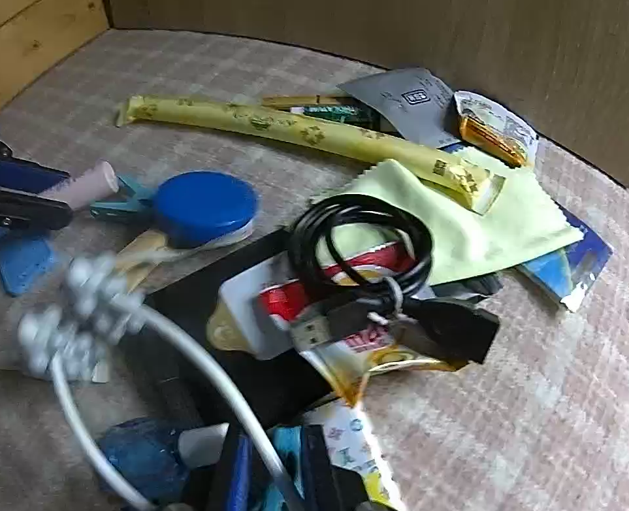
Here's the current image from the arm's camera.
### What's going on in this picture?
A jumble of small household items, including packets, a cable, a cloth and some tools, lies on a patterned surface beside wooden panels.

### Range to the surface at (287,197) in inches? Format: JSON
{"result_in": 8.0}

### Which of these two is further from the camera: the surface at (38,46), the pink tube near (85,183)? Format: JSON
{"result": "surface at (38,46)"}

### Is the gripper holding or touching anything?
A knobbly grey item with a white curved handle is close to the jaws, but it isn't clear whether they are gripping it.

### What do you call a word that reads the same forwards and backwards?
It is called a palindrome.

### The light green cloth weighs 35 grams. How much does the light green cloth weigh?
The light green cloth weighs 35 grams.

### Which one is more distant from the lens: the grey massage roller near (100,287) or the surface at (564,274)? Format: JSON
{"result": "surface at (564,274)"}

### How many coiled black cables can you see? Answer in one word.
One

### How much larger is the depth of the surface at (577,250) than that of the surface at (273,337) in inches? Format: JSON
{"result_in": 0.9}

